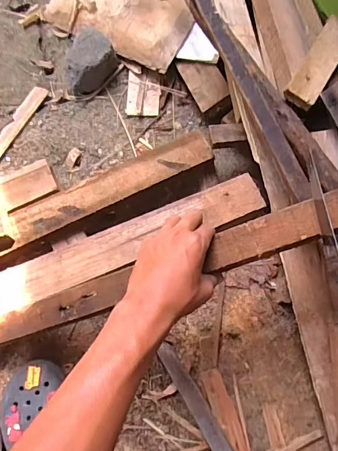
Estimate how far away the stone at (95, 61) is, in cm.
77.5
